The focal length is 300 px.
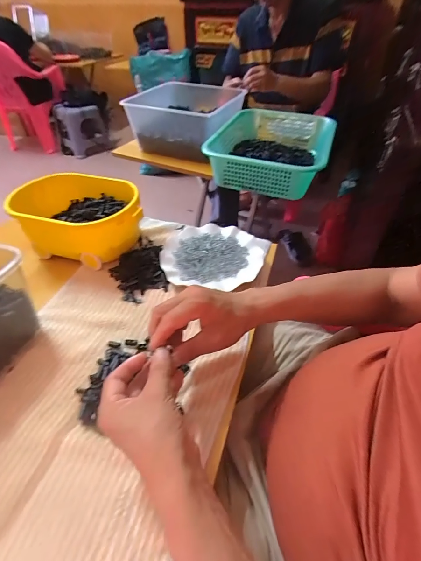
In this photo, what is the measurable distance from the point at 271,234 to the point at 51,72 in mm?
1726

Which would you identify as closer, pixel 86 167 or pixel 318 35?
pixel 318 35

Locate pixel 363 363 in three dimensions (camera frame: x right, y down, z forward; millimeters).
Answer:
(163, 88, 315)

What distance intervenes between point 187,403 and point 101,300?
8.89 inches

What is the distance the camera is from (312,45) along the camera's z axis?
4.130 ft

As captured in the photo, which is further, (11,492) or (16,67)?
(16,67)

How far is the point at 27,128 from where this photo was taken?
87.74 inches

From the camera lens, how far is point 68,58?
2.057 m

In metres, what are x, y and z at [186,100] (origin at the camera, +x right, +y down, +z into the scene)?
(-0.085, -0.638, 1.052)

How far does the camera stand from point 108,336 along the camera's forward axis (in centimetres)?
44.3

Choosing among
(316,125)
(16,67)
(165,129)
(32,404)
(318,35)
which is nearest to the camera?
(32,404)

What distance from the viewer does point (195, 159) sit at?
1.041m

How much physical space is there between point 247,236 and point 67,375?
15.40 inches

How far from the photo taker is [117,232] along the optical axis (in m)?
0.514

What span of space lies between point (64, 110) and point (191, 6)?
1073 millimetres

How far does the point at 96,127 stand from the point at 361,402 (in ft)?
8.195

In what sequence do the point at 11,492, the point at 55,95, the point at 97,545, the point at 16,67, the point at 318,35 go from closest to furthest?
the point at 97,545
the point at 11,492
the point at 318,35
the point at 16,67
the point at 55,95

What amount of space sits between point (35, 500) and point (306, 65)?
5.346 ft

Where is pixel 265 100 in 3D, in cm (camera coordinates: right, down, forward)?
(26.3, -86.4, 142.2)

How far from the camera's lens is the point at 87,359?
418mm

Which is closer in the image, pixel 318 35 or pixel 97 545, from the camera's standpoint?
pixel 97 545

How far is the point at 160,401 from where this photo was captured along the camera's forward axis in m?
0.271

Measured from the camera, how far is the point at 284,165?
0.658 metres
